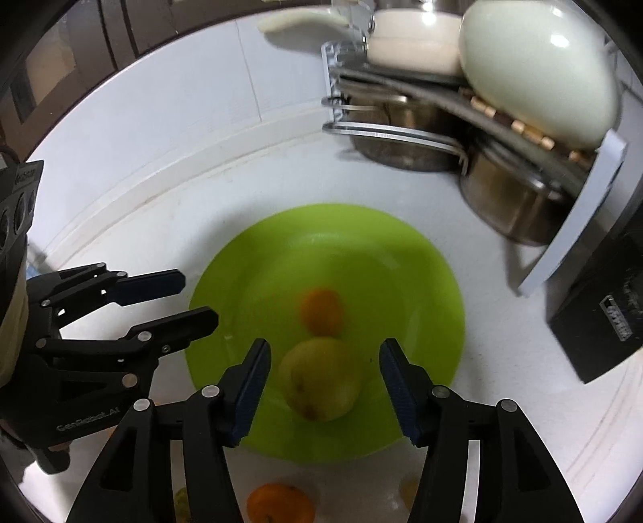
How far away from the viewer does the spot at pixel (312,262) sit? around 220 millimeters
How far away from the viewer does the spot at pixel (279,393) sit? around 157 millimeters
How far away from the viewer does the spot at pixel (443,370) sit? around 141 millimeters
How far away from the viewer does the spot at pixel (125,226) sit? around 323 millimeters
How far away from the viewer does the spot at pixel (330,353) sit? around 129 millimeters
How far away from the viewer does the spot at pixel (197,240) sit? around 267 millimeters
